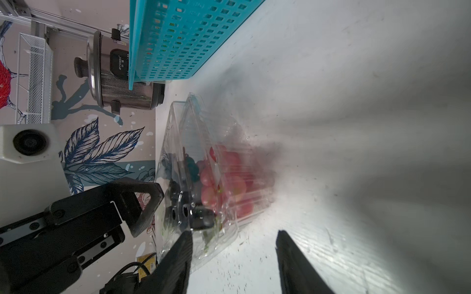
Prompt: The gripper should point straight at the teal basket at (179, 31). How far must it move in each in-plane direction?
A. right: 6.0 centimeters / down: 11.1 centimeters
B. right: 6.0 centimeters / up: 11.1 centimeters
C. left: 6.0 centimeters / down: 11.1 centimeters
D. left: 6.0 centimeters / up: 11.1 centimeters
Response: D

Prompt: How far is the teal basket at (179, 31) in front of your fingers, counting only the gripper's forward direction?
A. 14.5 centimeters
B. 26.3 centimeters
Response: A

